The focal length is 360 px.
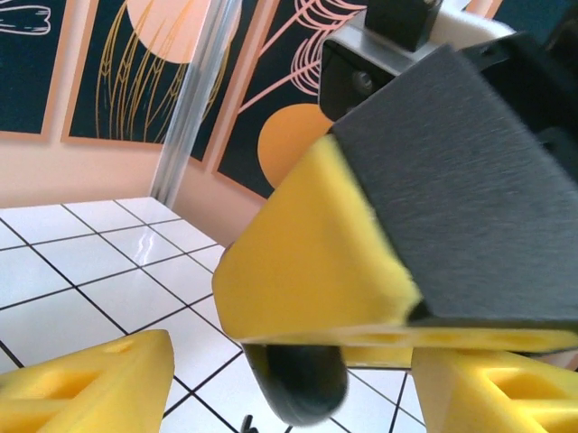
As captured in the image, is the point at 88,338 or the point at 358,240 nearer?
the point at 358,240

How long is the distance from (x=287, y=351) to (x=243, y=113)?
67.1 centimetres

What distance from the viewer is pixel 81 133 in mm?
582

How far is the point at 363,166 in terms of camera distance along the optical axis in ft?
0.189

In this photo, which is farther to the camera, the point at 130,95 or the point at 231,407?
the point at 130,95

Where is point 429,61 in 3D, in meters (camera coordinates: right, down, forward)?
(0.027, -0.030, 0.068)

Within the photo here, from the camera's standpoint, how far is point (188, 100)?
730mm

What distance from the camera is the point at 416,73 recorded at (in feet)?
0.220

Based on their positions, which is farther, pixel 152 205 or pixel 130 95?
pixel 152 205

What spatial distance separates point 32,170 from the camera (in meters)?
0.541

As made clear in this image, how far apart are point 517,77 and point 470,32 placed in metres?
0.048

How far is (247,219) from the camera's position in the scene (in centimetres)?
73.3

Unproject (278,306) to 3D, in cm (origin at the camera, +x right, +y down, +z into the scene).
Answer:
(-0.2, 1.5, 6.3)

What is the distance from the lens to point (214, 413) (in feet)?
1.176

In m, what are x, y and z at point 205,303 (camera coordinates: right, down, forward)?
(-0.117, 0.122, 0.512)

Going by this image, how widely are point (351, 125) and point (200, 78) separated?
0.733 m

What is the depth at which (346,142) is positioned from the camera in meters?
0.060

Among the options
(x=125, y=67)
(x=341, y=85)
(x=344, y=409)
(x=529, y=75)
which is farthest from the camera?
(x=125, y=67)

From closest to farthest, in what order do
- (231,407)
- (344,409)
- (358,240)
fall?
(358,240)
(231,407)
(344,409)

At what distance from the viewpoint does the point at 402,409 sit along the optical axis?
0.479 m

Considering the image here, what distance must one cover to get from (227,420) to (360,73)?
0.351 meters

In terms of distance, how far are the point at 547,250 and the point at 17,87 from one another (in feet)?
1.986

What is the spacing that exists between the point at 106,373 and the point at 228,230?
691mm
